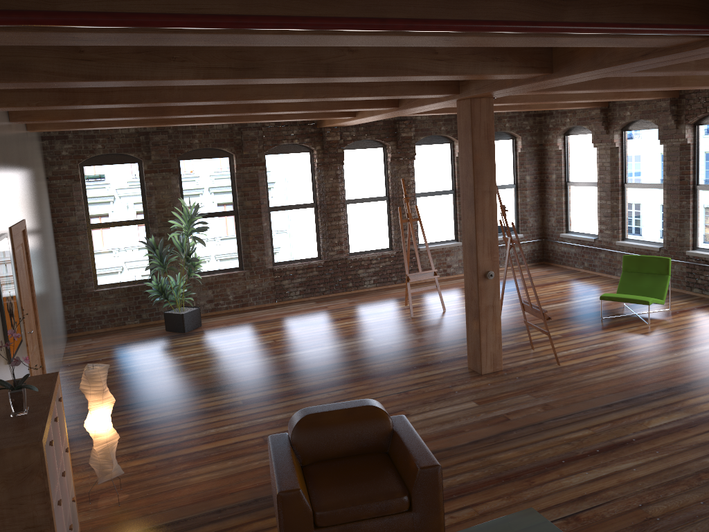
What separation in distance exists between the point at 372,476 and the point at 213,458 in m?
1.89

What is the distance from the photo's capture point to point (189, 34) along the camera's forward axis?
2.66 m

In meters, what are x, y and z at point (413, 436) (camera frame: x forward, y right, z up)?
(4.34, 0.41, -1.40)

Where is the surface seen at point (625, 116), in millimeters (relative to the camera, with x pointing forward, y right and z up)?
(10633, 4699, 2095)

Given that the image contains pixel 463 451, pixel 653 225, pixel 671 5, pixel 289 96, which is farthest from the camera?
pixel 653 225

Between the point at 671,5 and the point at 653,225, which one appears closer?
the point at 671,5

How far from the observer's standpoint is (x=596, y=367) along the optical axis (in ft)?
22.8

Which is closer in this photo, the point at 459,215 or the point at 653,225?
the point at 653,225

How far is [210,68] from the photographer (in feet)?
13.4

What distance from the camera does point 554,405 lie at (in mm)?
6019

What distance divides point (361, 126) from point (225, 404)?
622cm

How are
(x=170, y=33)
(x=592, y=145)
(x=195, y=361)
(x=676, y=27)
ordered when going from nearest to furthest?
(x=170, y=33) < (x=676, y=27) < (x=195, y=361) < (x=592, y=145)

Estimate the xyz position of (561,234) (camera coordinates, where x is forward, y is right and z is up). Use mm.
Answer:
(12523, 4234, 64)

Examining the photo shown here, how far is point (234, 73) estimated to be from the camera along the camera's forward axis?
164 inches

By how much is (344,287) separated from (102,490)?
684 centimetres

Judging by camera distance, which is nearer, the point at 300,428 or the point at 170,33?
the point at 170,33

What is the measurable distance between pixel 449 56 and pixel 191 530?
399cm

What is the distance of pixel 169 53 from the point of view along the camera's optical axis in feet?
13.1

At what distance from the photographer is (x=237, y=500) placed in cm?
470

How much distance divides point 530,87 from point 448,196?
21.4 feet

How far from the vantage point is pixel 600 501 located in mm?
4373

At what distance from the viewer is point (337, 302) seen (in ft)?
35.7

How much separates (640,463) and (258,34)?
4343 millimetres
